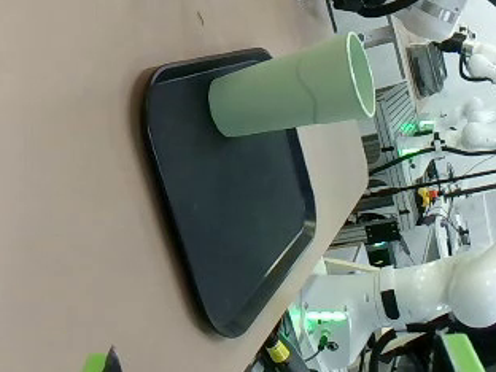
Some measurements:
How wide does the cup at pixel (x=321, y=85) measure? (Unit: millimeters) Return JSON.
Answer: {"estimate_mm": 70}
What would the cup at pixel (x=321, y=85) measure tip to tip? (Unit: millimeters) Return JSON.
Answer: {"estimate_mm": 170}
